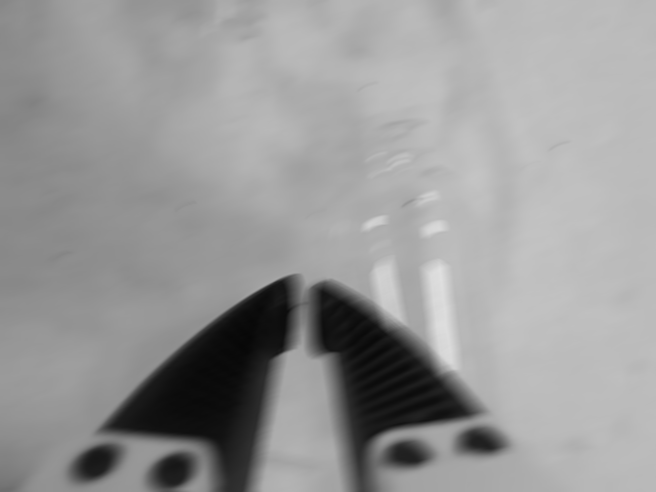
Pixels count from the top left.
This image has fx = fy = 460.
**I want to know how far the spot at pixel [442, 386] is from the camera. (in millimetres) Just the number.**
94

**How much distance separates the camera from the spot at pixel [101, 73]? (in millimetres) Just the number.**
146

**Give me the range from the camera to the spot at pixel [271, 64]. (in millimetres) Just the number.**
160

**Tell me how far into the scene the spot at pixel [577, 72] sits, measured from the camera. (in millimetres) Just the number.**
176

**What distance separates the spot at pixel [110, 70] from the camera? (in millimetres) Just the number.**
146

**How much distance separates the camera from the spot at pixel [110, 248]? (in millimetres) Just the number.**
154

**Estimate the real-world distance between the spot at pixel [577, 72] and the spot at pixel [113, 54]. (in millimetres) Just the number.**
164

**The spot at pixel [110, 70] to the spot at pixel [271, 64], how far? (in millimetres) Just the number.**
51

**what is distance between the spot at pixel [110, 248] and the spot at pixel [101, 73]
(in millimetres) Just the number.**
56

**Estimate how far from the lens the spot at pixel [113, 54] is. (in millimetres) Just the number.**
146

